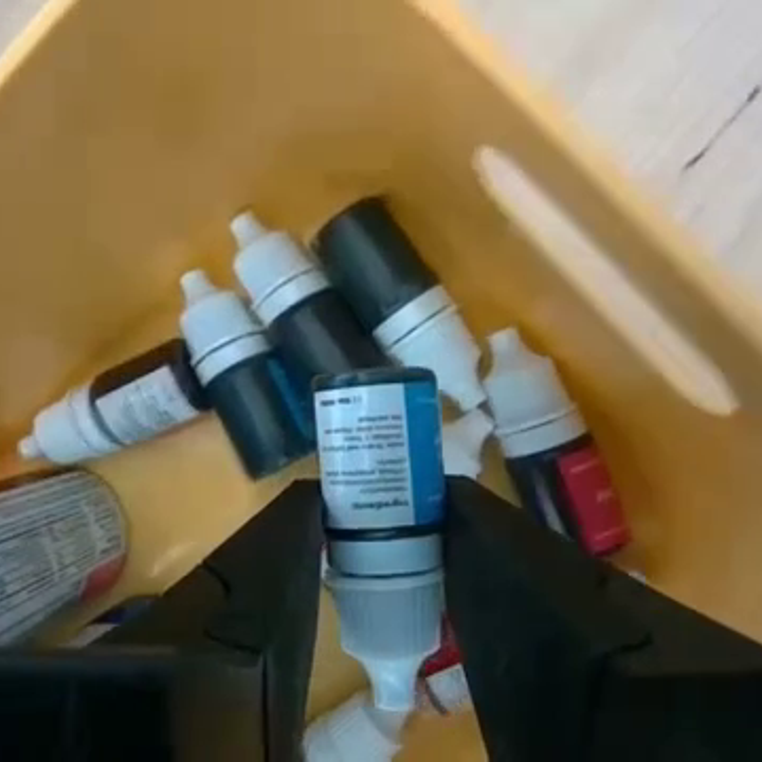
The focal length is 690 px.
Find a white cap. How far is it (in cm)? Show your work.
Location: (390, 606)
Edge pixels: (341, 640), (439, 640)
Size in pixels = 439 - 341 = 98 px
Real size: about 1.4 cm
Depth = focal length * real size / size in pixels = 690 * 1.4 / 98 = 9.9 cm
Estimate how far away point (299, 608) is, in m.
0.08
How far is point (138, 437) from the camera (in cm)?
15.5
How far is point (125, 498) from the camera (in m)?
0.17
